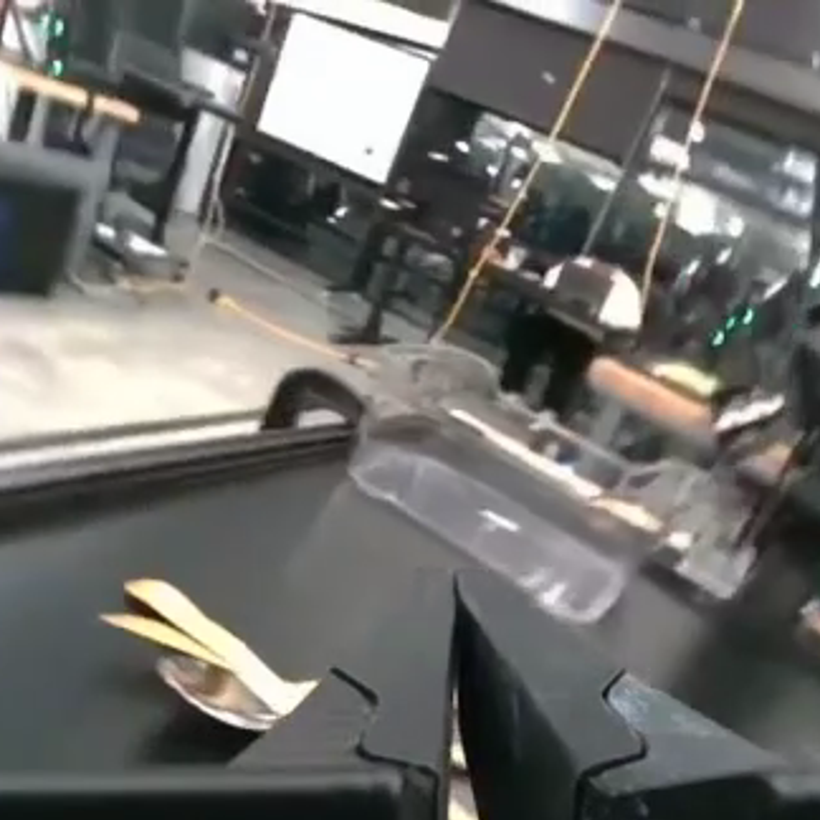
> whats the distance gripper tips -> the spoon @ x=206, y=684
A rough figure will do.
About 0.27 m straight-line.
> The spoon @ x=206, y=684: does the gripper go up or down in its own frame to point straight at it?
Move down.
